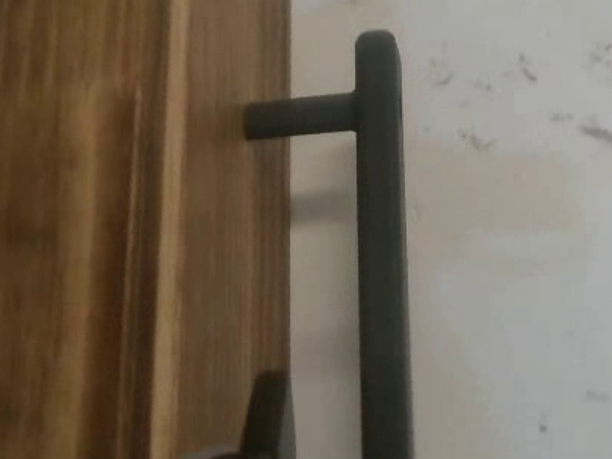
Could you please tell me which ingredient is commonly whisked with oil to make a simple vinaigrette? Vinegar
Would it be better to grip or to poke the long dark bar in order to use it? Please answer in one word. Grip
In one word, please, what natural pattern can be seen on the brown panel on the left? Grain
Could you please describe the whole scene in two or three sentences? A long, dark bar handle is attached by a post to a brown wooden panel on the left. Behind it on the right is a pale surface with scattered dark marks. A dark shape, probably part of the gripper, shows at the bottom edge.
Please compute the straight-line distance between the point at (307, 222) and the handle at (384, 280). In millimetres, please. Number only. 73
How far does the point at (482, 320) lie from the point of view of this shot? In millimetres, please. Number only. 346
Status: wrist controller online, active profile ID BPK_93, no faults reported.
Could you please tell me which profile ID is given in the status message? The active profile ID is BPK_93.
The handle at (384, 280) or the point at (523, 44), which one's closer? handle at (384, 280)
